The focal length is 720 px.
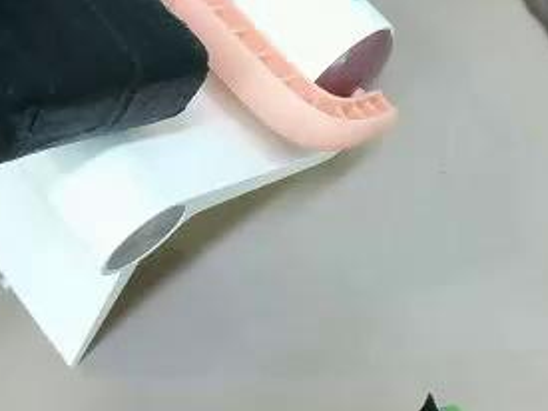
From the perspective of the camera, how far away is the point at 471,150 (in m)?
0.248

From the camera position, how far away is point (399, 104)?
25.2 centimetres

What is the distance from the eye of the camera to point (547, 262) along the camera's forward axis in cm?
24.0

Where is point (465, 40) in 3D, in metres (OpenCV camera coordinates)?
(0.071, -0.061, 0.256)

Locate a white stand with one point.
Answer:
(82,244)

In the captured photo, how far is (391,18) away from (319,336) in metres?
0.117

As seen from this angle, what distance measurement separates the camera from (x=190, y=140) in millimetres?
163

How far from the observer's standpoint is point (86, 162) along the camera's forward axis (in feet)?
0.503

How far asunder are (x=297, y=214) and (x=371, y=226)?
0.084 ft

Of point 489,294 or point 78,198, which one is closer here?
point 78,198

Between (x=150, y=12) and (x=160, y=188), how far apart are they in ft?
0.126

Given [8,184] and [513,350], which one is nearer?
[8,184]

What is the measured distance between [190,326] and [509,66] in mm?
148

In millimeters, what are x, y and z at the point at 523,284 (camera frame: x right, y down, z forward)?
(87, 26, 239)

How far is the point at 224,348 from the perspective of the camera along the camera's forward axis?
9.37 inches

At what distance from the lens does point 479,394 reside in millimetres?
233

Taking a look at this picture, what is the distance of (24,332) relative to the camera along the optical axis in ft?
0.790

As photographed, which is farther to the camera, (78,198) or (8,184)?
(8,184)
